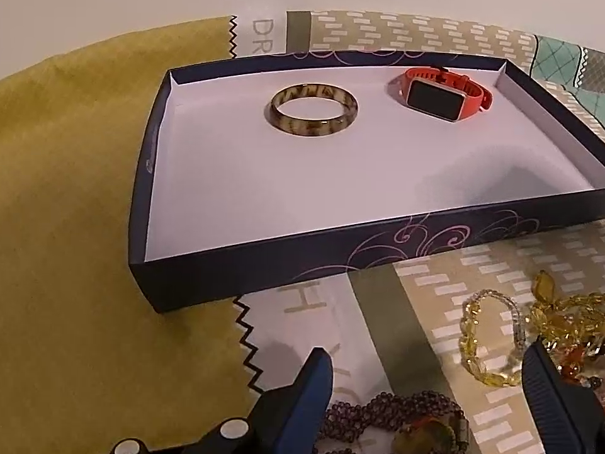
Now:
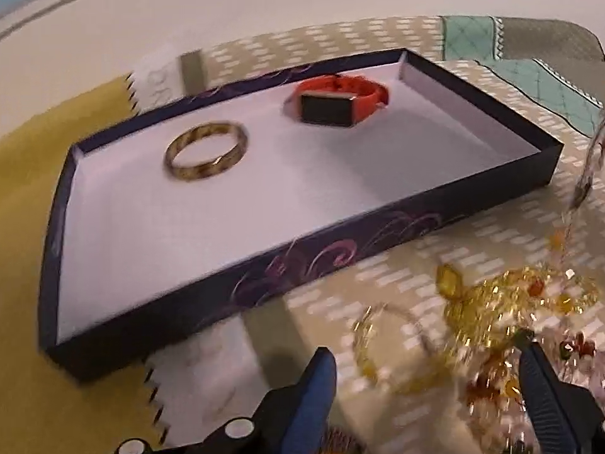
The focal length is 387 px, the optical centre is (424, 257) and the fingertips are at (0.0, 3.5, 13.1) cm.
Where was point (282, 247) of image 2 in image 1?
[407, 219]
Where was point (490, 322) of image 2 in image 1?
[572, 324]
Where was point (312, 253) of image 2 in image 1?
[434, 230]
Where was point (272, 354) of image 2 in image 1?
[379, 317]
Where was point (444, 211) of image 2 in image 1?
[542, 219]
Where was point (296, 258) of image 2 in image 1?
[422, 231]
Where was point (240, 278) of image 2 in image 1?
[368, 238]
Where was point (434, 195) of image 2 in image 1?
[538, 203]
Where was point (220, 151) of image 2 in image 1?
[329, 113]
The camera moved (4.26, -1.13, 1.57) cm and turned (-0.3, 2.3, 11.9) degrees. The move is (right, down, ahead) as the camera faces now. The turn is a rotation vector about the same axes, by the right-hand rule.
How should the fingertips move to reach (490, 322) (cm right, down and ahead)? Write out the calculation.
Match in image 1: (572, 324)
Lens distortion: too large to triangulate
Depth: about 16.8 cm
Right of the camera = (x - centre x) * depth / focal length = (490 - 424) * 16.8 / 387 = 2.9 cm
Down from the camera = (y - centre y) * depth / focal length = (322 - 257) * 16.8 / 387 = 2.8 cm
Offset = (right, down, depth) - fingertips = (2.9, 2.8, 16.8) - (0.0, 3.5, 13.1) = (2.9, -0.7, 3.7) cm
Between the fingers? no
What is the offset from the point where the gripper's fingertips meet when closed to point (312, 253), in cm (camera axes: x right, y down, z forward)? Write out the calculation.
Match in image 1: (434, 230)
Lens distortion: small
Corrected for the turn = (434, 230) rotated by (0.3, -2.3, -11.9) degrees = (413, 228)
Shift in x = 413 - 312 = 101 px
Pixels from centre = 413 - 424 = -11 px
Depth = (focal length * move right - pixels from centre * move ahead) / shift = (387 * 4.26 - (-11) * 1.57) / 101 = (1648.62 - (-17.27)) / 101 = 1665.89 / 101 = 16.5 cm
Right of the camera = (x - centre x) * depth / focal length = (312 - 424) * 16.5 / 387 = -4.8 cm
Down from the camera = (y - centre y) * depth / focal length = (253 - 257) * 16.5 / 387 = -0.2 cm
Offset = (right, down, depth) - fingertips = (-4.8, -0.2, 16.5) - (0.0, 3.5, 13.1) = (-4.8, -3.7, 3.4) cm
Between the fingers? no
